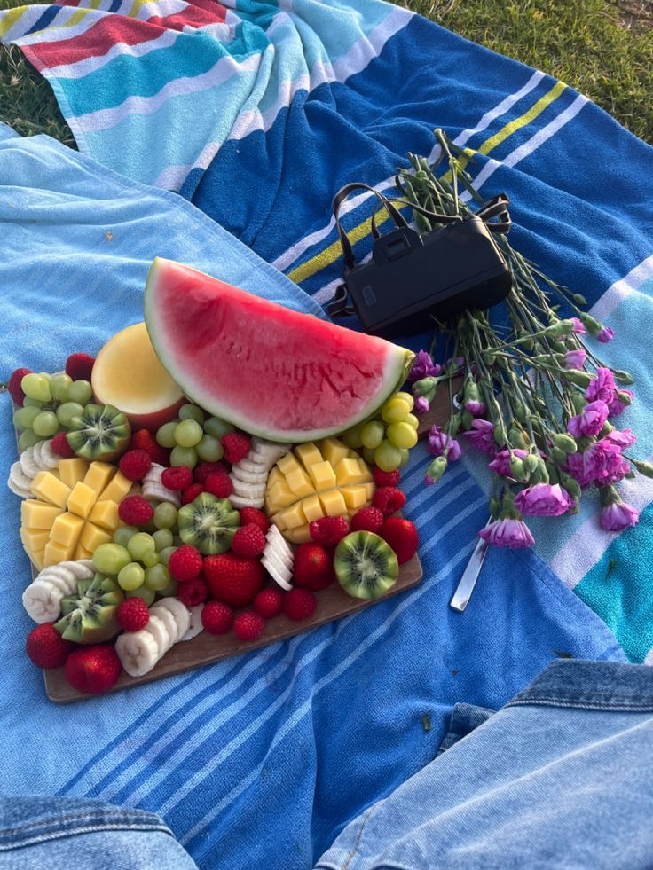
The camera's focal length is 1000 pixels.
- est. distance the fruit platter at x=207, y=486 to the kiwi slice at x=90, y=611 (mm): 127
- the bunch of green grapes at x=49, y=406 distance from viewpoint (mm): 808
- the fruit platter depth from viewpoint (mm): 767
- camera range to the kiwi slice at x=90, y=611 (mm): 719
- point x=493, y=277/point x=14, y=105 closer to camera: point x=493, y=277
